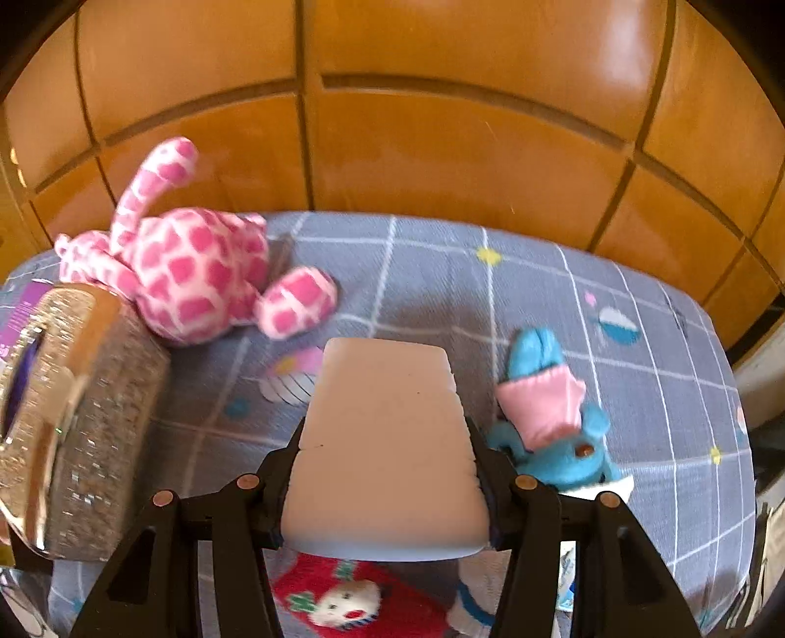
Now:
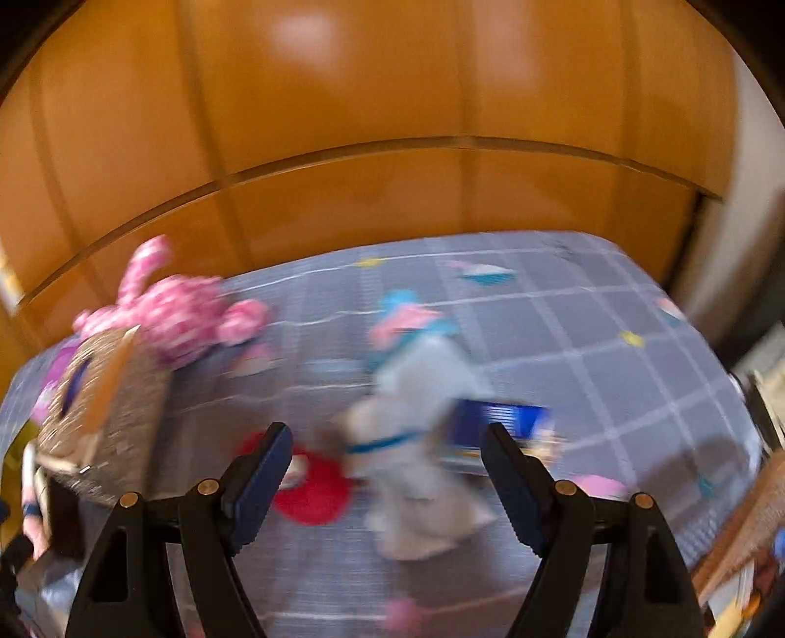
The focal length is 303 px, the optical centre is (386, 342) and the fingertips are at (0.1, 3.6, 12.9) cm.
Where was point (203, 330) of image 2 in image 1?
[227, 307]
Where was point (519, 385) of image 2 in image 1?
[635, 499]
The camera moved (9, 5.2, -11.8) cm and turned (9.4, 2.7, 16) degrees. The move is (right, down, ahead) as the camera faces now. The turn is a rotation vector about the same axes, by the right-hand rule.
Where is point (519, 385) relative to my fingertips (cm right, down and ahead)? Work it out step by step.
Match in image 1: (635, 499)
Lens distortion: too large to triangulate
Depth ≈ 26.9 cm
Right of the camera ≈ 12.8 cm
Down from the camera ≈ 4.1 cm
From the fingertips = (right, down, depth) - fingertips = (12.8, 4.1, 26.9) - (0.1, 3.6, 12.9) = (12.7, 0.5, 14.0) cm
Would the fingertips close on that exact spot? no
